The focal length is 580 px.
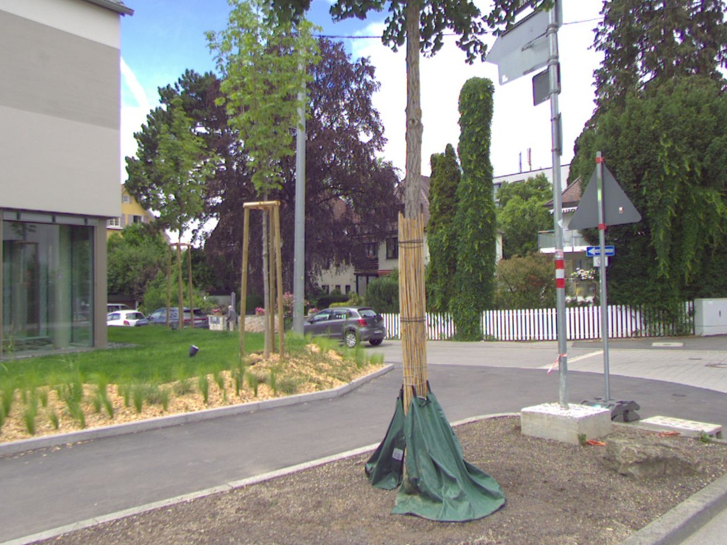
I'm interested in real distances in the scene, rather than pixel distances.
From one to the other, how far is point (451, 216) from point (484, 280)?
2620 mm

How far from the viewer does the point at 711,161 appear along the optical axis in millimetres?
17625

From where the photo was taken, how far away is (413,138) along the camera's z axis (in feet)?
12.8

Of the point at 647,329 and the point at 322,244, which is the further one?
the point at 322,244

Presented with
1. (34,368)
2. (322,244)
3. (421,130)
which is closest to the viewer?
(421,130)

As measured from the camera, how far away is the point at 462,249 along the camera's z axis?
2116cm

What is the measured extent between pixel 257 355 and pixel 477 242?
13.4m

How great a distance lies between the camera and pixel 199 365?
7.85m

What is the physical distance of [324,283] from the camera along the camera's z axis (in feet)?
180

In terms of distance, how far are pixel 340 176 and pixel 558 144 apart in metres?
33.3

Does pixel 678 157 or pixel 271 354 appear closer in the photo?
pixel 271 354

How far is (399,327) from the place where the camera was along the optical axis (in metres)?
23.2

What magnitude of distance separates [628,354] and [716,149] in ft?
22.7

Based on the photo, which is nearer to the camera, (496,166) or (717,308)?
(717,308)

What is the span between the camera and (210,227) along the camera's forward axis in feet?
128

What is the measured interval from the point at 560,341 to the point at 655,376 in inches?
341

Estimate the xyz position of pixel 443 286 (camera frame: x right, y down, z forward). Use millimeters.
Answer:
(2914, 497, 21809)

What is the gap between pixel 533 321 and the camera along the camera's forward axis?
20196 millimetres

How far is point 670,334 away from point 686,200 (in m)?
4.07

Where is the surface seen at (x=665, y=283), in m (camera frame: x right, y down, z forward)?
(9.47, 0.35, 19.12)

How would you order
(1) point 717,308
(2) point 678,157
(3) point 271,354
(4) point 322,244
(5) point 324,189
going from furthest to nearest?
(5) point 324,189 > (4) point 322,244 > (1) point 717,308 > (2) point 678,157 > (3) point 271,354

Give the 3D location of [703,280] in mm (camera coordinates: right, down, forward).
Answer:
(10684, 243, 19271)

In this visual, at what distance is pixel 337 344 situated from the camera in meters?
22.0
